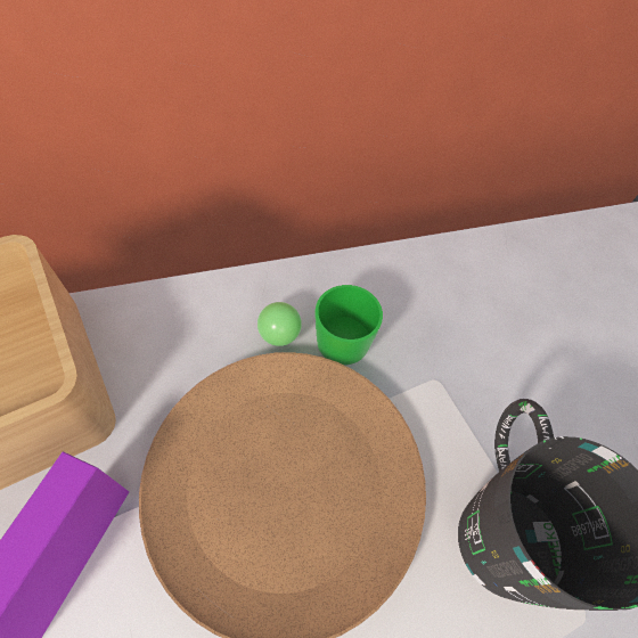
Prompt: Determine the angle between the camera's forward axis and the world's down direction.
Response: 32 deg

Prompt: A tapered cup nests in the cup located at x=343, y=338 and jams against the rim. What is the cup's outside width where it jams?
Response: 5.2 cm

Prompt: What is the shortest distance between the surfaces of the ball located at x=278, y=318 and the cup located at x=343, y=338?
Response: 1.3 cm

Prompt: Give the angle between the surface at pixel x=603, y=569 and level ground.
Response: 87 deg

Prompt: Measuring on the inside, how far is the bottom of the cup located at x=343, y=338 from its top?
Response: 4.4 cm

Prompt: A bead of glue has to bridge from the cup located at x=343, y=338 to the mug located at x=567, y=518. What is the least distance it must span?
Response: 11.4 cm

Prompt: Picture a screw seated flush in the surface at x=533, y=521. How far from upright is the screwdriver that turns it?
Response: 0 deg

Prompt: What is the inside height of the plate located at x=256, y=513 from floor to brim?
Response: 1.4 cm

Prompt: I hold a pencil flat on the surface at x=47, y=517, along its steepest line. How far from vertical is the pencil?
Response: 90 deg

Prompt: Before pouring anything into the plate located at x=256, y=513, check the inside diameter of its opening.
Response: 21.1 cm

